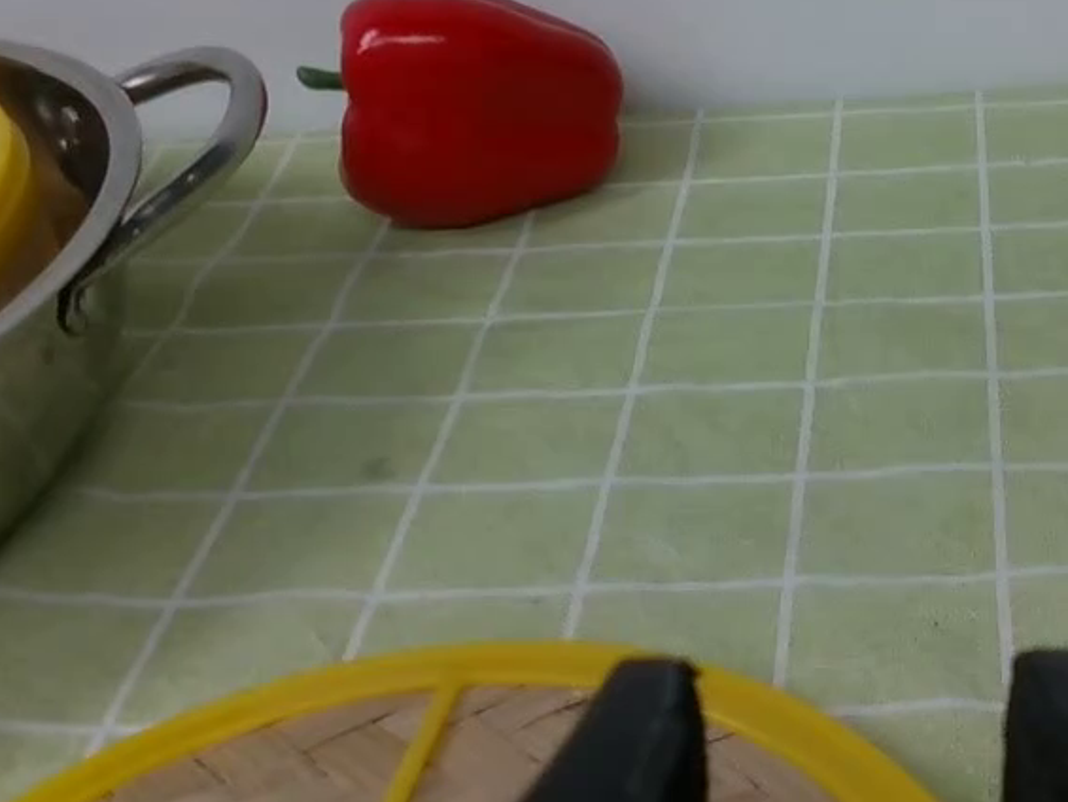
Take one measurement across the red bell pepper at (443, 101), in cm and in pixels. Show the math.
Physical size: about 8.5 cm
Edges: (340, 133), (608, 52)
Size in pixels = sqrt((608 - 340)^2 + (133 - 52)^2) = 280 px
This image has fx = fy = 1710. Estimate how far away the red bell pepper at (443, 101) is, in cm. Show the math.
Distance from the camera = focal length * physical size / size in pixels = 1710 * 8.5 / 280 = 51.9 cm
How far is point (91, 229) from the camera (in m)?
0.364
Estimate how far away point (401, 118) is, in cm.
48.4
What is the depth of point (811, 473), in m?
0.377
